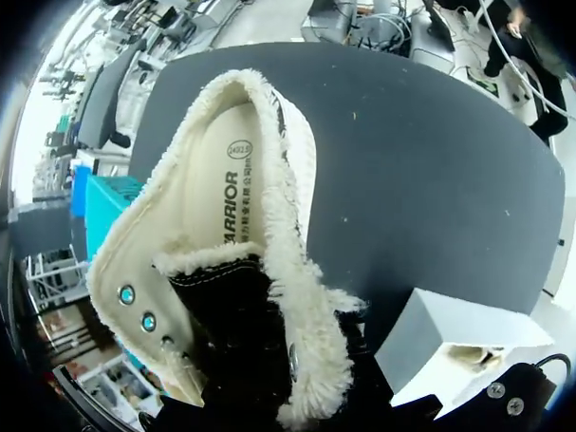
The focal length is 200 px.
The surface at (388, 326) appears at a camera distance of 0.273 meters.
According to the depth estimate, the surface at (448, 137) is 0.220 meters from the camera.
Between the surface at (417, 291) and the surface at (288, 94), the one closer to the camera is the surface at (417, 291).
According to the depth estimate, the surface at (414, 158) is 0.244 meters from the camera.
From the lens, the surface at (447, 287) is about 0.234 meters away.
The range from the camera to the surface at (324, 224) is 0.298 meters.
